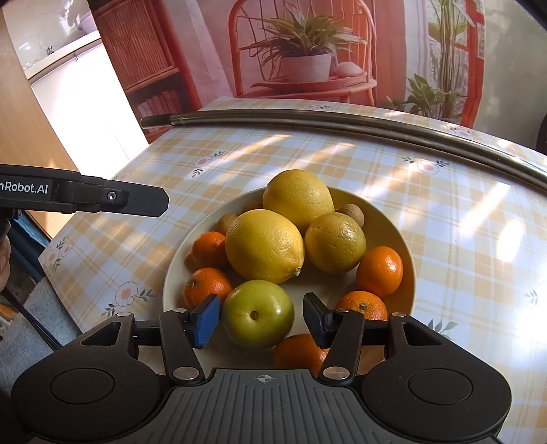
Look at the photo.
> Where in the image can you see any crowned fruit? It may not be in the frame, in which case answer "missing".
missing
